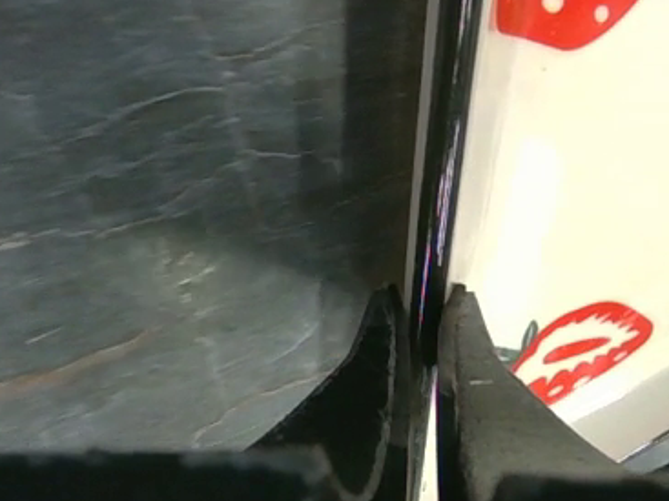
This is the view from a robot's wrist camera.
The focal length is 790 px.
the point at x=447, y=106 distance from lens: 4.5 inches
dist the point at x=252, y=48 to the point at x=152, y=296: 1.7 inches
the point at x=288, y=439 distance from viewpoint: 3.4 inches
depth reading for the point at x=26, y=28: 3.5 inches
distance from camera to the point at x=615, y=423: 11.1 inches
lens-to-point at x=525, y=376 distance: 8.3 inches
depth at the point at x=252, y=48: 4.1 inches
